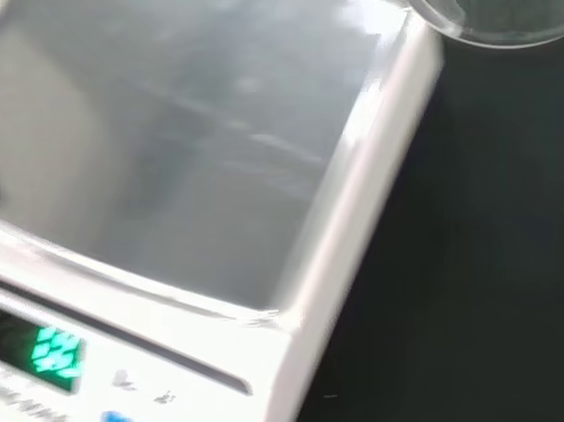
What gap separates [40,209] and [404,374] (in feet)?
0.551

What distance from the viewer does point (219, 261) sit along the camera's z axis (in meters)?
0.308

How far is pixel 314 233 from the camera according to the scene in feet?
0.999

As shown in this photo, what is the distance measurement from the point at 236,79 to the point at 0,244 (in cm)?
12.1

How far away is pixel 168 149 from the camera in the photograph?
331mm

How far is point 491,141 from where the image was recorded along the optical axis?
1.255 feet

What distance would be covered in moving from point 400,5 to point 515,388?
16.6cm

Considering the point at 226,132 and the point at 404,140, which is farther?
the point at 404,140

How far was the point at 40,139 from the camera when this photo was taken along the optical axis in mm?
344

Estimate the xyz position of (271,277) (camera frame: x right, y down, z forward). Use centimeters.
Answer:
(-0.4, 2.5, 30.1)

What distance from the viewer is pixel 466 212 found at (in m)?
0.372

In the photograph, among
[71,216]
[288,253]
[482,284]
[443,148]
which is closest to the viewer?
[288,253]

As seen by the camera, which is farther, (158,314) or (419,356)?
(419,356)

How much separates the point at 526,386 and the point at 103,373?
0.176 meters

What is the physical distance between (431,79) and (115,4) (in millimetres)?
148

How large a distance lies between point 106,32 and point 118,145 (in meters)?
0.055

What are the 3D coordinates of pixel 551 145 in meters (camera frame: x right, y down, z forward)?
(0.124, -0.030, 0.376)

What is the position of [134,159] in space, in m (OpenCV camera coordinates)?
(-0.060, -0.021, 0.333)

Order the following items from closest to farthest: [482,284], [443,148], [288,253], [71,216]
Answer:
[288,253] → [71,216] → [482,284] → [443,148]

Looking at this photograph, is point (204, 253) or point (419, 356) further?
point (419, 356)

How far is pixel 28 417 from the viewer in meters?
0.351

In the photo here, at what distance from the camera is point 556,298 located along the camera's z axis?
350 mm

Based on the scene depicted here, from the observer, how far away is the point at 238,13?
1.144 feet
